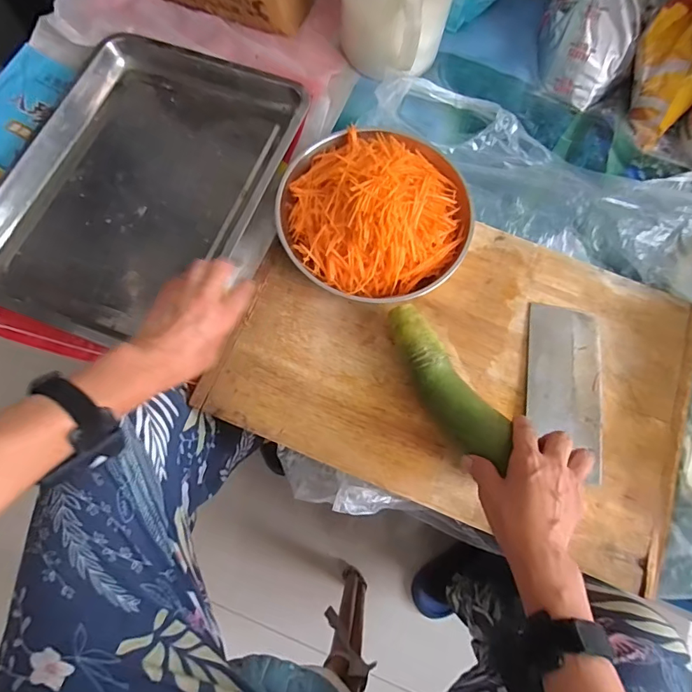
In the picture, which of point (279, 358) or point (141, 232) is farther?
point (141, 232)

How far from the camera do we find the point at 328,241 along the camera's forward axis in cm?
55.7

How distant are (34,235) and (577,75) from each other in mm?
807

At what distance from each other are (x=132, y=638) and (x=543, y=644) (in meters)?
0.32

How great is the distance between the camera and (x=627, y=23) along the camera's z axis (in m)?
0.62

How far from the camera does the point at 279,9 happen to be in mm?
687

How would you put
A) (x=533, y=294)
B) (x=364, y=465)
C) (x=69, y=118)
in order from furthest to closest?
(x=69, y=118)
(x=533, y=294)
(x=364, y=465)

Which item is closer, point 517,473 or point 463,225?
point 517,473

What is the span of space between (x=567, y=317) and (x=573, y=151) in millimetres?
272

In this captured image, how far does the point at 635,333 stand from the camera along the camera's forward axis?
1.937 ft

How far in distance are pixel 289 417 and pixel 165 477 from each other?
5.73 inches

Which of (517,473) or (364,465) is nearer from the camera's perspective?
(517,473)

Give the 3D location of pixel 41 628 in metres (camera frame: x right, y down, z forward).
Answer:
(-0.242, 0.224, 0.384)

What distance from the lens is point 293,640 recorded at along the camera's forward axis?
0.87 m

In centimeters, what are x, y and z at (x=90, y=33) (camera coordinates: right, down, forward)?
(-39.3, -48.2, 70.7)

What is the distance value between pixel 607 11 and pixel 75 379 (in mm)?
793

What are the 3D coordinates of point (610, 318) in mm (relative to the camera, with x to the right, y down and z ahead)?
(345, -36, 594)

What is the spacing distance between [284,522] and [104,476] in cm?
93.3

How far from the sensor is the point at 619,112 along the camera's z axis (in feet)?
2.31

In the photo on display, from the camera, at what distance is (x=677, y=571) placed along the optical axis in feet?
1.71

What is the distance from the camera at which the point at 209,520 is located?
1310 millimetres

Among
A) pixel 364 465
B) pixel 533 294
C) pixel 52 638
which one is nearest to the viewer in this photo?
pixel 52 638

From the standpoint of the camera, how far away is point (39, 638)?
38.1cm
